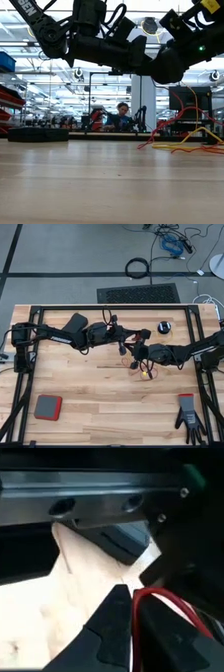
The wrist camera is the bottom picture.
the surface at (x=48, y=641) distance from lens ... 28.2 centimetres
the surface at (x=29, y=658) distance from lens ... 26.2 centimetres
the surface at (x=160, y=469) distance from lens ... 8.4 centimetres
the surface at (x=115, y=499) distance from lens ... 7.8 centimetres
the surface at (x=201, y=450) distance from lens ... 8.4 centimetres
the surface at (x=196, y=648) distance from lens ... 6.8 centimetres
